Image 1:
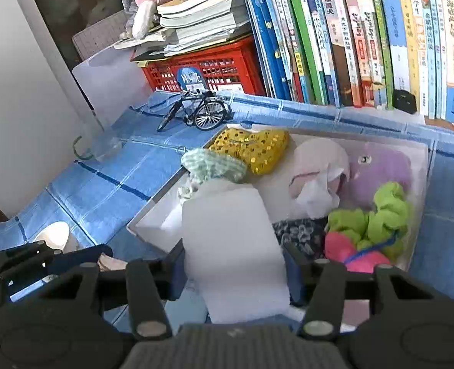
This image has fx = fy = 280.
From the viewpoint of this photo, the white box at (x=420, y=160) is 250mm away.
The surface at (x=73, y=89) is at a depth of 606mm.
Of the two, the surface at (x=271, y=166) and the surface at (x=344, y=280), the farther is the surface at (x=271, y=166).
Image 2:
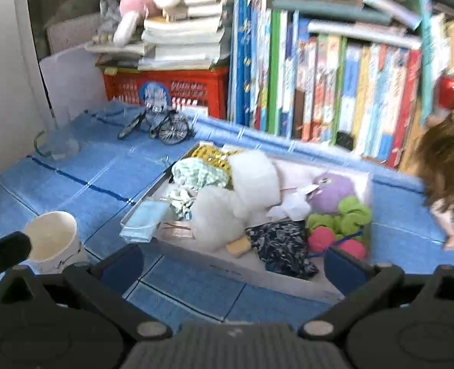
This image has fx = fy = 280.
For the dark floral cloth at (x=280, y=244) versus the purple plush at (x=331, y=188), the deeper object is the purple plush.
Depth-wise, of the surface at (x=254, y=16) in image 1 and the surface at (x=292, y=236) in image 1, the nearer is the surface at (x=292, y=236) in image 1.
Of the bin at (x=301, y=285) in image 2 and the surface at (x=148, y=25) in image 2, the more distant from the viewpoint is the surface at (x=148, y=25) in image 2.
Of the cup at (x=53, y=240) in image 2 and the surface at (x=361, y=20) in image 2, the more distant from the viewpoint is the surface at (x=361, y=20) in image 2.
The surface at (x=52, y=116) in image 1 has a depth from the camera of 577mm.
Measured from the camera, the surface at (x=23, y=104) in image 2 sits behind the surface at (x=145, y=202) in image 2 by 147mm.
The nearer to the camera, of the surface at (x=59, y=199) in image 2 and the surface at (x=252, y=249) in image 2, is the surface at (x=252, y=249) in image 2.
